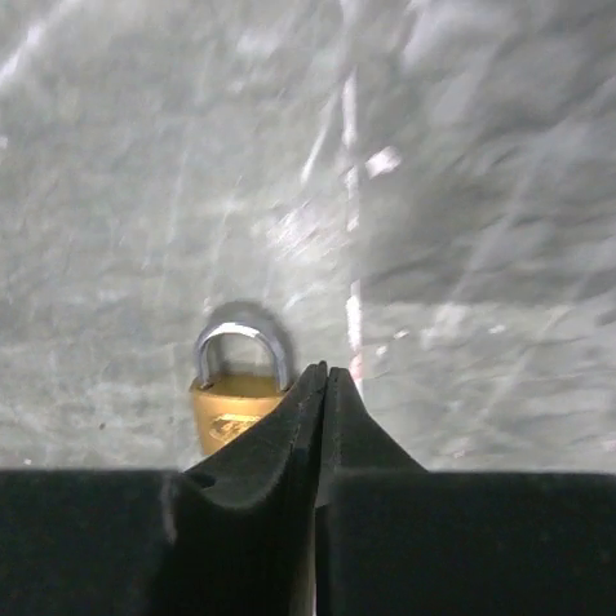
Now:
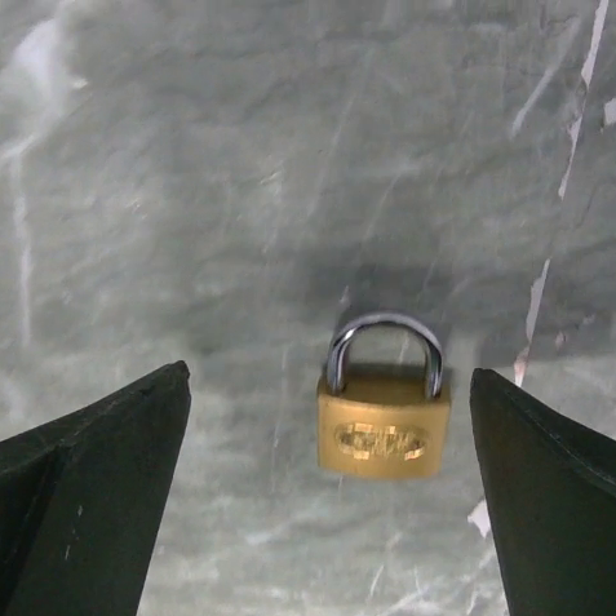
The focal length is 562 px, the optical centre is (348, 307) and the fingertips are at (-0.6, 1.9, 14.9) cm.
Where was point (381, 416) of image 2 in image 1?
[242, 407]
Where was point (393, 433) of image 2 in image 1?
[254, 421]
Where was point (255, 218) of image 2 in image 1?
[132, 242]
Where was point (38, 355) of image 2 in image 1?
out of view
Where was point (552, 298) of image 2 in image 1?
[366, 314]
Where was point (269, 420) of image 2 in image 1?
[168, 408]
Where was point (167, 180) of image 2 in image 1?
[68, 212]
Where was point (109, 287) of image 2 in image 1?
[38, 292]
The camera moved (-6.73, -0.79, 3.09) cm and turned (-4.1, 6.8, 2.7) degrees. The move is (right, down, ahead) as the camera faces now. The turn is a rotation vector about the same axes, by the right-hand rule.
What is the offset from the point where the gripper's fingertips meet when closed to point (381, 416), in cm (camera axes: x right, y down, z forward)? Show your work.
Same point in image 1: (242, 407)
Lens distortion: small
Without the rotation = (242, 407) rotated by (4.1, -6.8, -2.7) degrees = (177, 375)
Shift in x = 177 − 381 = -204 px
Pixels from centre = 177 − 348 = -171 px
Depth = (focal length × move right − pixels from centre × move ahead) / shift = (562 × (-6.73) − (-171) × 3.09) / (-204) = (-3782.26 − (-528.39)) / (-204) = -3253.87 / (-204) = 16.0 cm
Right of the camera = (x − centre x) × depth / focal length = (381 − 348) × 16.0 / 562 = 0.9 cm
Down from the camera = (y − centre y) × depth / focal length = (416 − 307) × 16.0 / 562 = 3.1 cm
Offset = (right, down, depth) − fingertips = (0.9, 3.1, 16.0) − (-0.6, 1.9, 14.9) = (1.5, 1.2, 1.1) cm
Between the fingers? maybe
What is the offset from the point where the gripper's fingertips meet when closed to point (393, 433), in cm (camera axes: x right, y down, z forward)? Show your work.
Same point in image 1: (254, 421)
Lens distortion: small
Without the rotation = (254, 421) rotated by (4.1, -6.8, -2.7) degrees = (190, 388)
Shift in x = 190 − 393 = -203 px
Pixels from centre = 190 − 348 = -158 px
Depth = (focal length × move right − pixels from centre × move ahead) / shift = (562 × (-6.73) − (-158) × 3.09) / (-203) = (-3782.26 − (-488.22)) / (-203) = -3294.04 / (-203) = 16.2 cm
Right of the camera = (x − centre x) × depth / focal length = (393 − 348) × 16.2 / 562 = 1.3 cm
Down from the camera = (y − centre y) × depth / focal length = (433 − 307) × 16.2 / 562 = 3.6 cm
Offset = (right, down, depth) − fingertips = (1.3, 3.6, 16.2) − (-0.6, 1.9, 14.9) = (1.9, 1.7, 1.3) cm
Between the fingers? no
